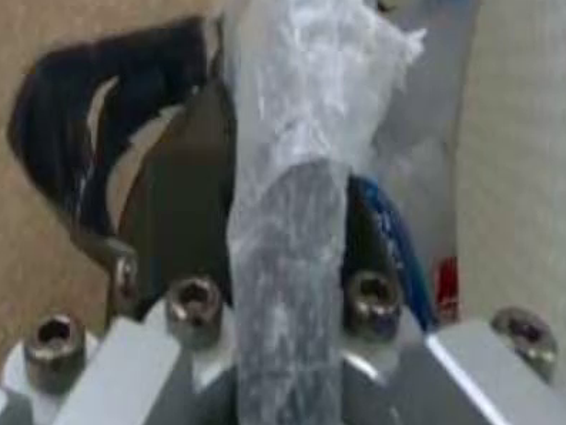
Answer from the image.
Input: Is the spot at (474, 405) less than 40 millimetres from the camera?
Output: no
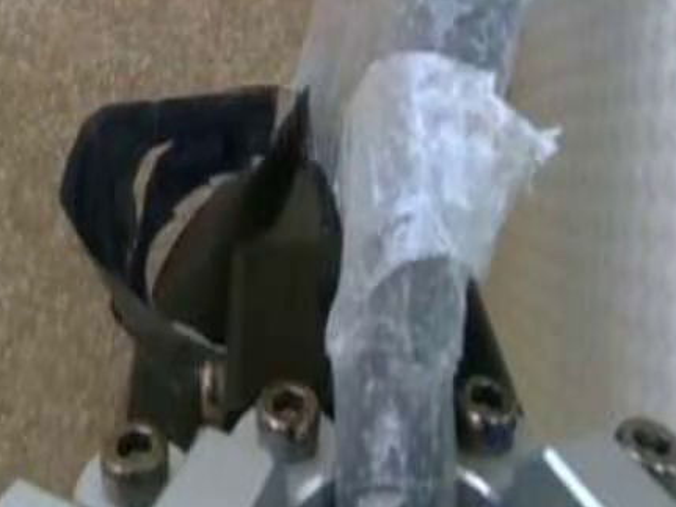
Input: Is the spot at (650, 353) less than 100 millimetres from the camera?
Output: no
